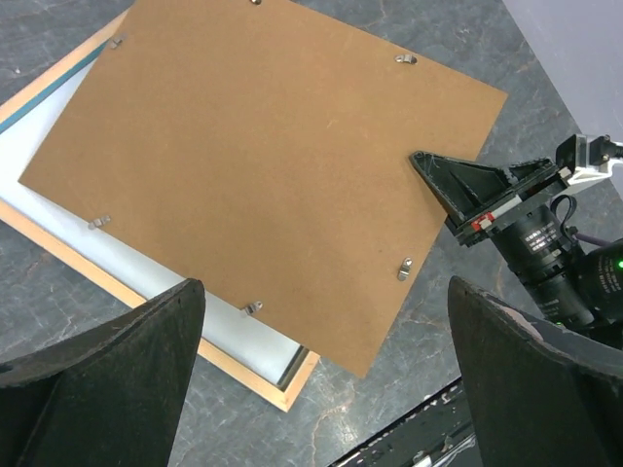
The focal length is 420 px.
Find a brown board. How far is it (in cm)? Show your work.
Location: (244, 124)
Edge pixels: (97, 61), (434, 236)
Size in pixels = sqrt((434 - 97)^2 + (236 - 61)^2) = 380 px
Actual size ≈ 39.3 cm
Distance from the camera = focal length * actual size / size in pixels = 420 * 39.3 / 380 = 43.4 cm
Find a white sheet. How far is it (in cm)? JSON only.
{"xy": [246, 340], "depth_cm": 46.2}
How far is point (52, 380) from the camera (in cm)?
6.8
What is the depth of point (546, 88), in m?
0.758
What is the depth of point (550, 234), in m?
0.357
